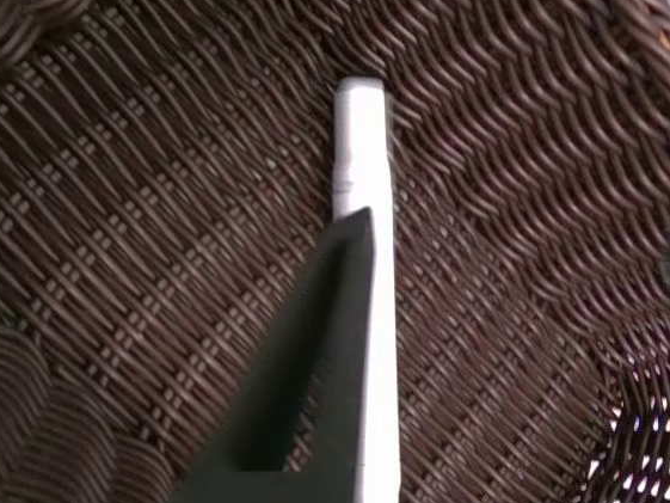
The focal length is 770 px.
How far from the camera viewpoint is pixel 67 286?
8.60 inches

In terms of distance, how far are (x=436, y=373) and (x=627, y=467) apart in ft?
0.27

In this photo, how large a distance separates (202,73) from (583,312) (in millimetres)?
158

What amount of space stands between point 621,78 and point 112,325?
0.16m

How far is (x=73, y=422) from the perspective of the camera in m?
0.20

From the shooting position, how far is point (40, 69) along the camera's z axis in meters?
0.22

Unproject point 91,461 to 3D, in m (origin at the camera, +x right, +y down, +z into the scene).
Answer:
(-0.054, 0.048, 0.186)

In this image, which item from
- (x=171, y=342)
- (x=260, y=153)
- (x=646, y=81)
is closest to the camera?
(x=646, y=81)

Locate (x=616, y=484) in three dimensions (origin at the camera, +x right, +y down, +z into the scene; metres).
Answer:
(0.105, 0.087, 0.274)

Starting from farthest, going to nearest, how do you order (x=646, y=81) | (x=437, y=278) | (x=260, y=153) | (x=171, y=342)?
1. (x=437, y=278)
2. (x=260, y=153)
3. (x=171, y=342)
4. (x=646, y=81)

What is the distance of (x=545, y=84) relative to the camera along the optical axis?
0.22 metres

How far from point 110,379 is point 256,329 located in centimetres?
4.3

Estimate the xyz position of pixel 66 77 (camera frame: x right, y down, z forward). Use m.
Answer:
(-0.073, -0.048, 0.227)

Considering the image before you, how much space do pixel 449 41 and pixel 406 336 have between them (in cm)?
9.9

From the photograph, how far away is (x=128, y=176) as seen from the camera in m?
0.23

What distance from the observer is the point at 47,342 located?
8.50 inches

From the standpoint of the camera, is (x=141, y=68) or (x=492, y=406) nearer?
(x=141, y=68)

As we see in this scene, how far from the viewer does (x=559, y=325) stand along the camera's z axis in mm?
293

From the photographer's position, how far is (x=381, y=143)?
0.25 metres

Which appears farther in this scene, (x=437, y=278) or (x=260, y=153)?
(x=437, y=278)

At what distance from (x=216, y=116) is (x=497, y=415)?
0.14 meters

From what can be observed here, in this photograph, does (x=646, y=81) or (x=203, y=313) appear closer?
(x=646, y=81)

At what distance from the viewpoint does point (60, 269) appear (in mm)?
219
